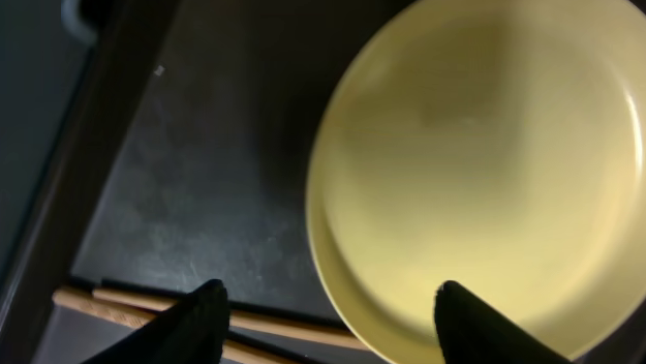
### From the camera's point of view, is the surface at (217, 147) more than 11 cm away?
Yes

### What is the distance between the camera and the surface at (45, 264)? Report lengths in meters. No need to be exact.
The depth is 0.14 m.

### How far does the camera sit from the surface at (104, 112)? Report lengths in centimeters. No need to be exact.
I'd estimate 13 cm.

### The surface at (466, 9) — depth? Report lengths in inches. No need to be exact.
Around 6 in.

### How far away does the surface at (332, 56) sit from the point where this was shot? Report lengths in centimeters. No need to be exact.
Estimated at 14 cm.

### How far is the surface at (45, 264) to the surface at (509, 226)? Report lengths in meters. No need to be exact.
My estimate is 0.21 m.

